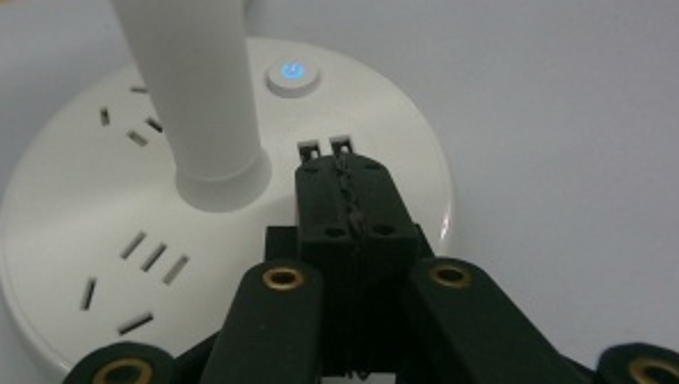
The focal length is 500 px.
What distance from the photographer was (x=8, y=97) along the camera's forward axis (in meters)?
0.18

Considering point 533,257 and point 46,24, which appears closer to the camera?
point 533,257

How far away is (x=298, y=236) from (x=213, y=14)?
40mm

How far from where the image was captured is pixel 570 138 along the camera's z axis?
0.17m

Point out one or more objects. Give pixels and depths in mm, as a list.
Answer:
- stem [184,46]: 83 mm
- glowing power button [291,76]: 143 mm

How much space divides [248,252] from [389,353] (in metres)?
0.04

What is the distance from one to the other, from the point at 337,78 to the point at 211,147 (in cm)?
5.6

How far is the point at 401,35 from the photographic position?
206mm

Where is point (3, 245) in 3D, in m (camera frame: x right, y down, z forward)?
(-0.081, 0.013, 0.112)

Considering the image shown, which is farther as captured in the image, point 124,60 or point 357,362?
point 124,60

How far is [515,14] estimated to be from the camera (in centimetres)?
21.5

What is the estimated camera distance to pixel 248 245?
4.40 inches

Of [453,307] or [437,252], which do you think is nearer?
[453,307]

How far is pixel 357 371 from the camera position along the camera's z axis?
84mm

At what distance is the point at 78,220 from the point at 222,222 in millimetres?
36

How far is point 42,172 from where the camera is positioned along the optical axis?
4.91 inches

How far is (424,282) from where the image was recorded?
0.242 feet

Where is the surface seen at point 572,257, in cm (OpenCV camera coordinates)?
(6.5, 1.8, 14.7)
